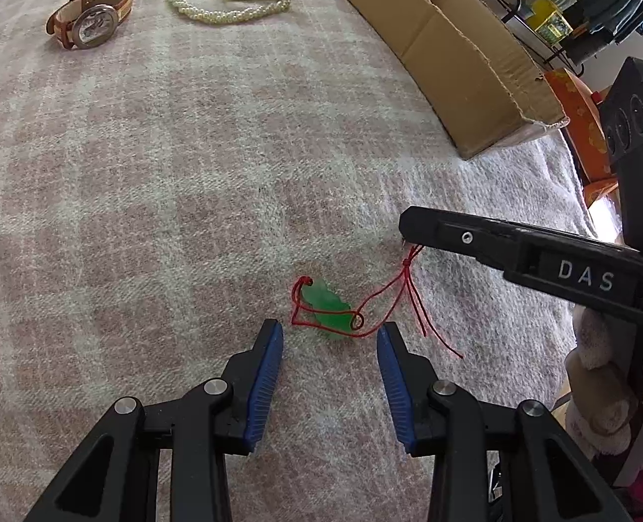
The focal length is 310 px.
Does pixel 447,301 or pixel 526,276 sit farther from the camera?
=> Pixel 447,301
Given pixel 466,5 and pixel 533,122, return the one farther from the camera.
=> Pixel 466,5
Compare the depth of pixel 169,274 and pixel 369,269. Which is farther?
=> Pixel 369,269
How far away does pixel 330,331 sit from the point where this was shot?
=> 13.6 cm
